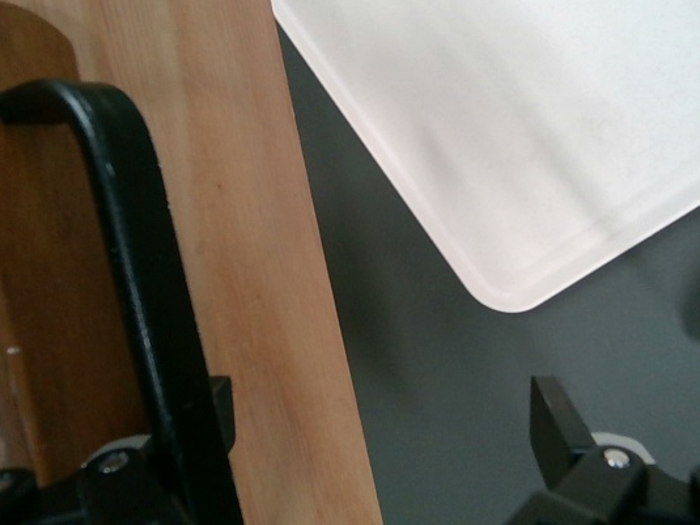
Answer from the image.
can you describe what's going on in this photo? a wooden piece with a dark handle takes up the left side, and a white tray-like item sits at the upper right on a dark grey surface. black gripper parts with silver screws poke in along the bottom edge.
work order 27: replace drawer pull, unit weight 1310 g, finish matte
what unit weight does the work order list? 1310 g
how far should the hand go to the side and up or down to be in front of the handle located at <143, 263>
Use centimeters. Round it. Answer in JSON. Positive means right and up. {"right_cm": -4, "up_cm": 5}
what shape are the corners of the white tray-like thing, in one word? rounded
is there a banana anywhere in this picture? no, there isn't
